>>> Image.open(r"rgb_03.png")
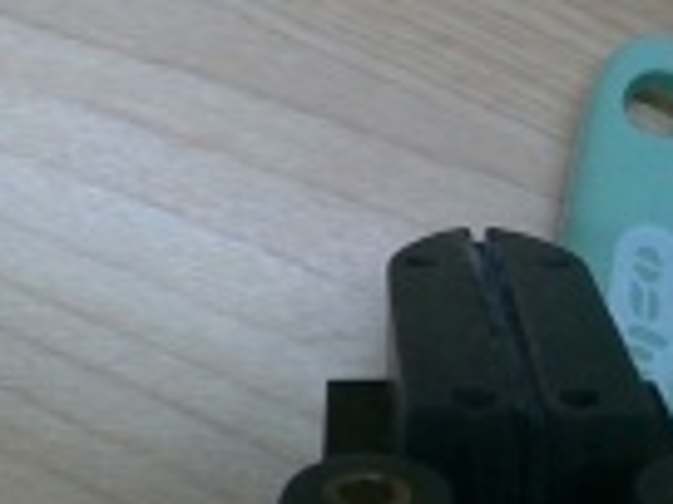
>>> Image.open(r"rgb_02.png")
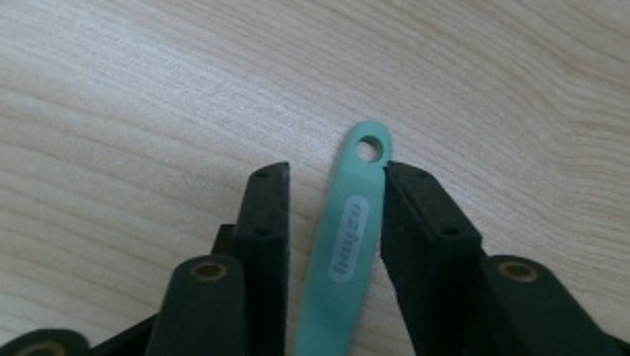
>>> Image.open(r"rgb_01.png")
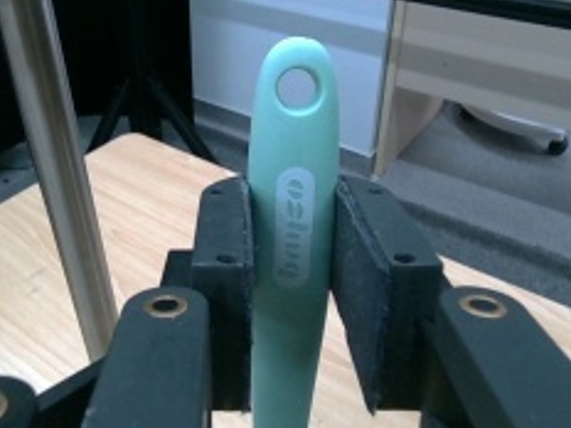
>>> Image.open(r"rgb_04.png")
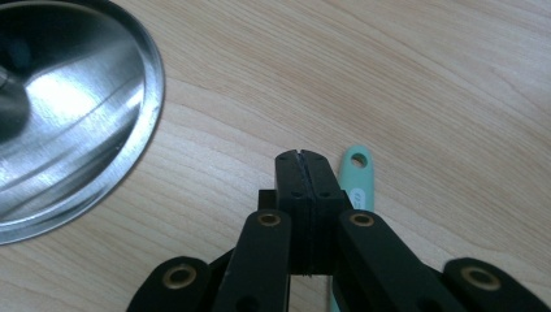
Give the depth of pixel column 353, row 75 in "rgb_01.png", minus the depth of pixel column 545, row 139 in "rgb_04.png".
57.9 inches
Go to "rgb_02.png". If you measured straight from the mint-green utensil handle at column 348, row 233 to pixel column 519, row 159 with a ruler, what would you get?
2.5 inches
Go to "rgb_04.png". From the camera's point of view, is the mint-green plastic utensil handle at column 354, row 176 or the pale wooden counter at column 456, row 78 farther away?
the pale wooden counter
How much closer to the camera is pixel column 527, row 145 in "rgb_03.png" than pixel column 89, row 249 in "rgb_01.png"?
3.9 inches
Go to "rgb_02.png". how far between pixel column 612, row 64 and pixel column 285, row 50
4.1 inches
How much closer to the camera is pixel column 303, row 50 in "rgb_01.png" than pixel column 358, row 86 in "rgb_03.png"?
1.2 inches
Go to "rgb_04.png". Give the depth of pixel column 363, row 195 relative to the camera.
5.2 inches
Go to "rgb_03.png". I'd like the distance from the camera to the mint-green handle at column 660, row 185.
3.8 inches
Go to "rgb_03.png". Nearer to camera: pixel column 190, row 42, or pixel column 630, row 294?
pixel column 630, row 294
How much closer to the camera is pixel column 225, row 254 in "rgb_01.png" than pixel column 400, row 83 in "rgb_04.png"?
3.1 inches
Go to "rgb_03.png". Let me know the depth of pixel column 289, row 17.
4.9 inches
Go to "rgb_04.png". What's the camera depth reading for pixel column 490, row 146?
5.8 inches
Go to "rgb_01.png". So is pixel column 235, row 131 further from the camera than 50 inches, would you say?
yes
